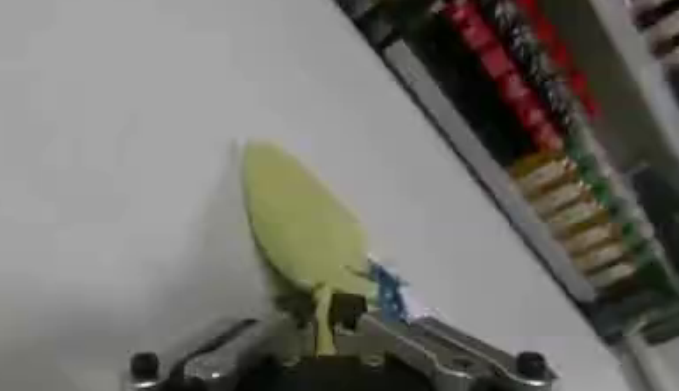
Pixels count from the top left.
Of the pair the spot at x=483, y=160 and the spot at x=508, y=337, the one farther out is the spot at x=483, y=160.
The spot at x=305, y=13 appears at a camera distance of forty-five centimetres.
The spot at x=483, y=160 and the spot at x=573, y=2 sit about forty-five centimetres from each other.
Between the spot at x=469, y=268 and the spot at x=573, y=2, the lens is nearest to the spot at x=469, y=268.
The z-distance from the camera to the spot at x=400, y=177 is forty-six centimetres.
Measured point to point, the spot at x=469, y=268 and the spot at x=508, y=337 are six centimetres apart.
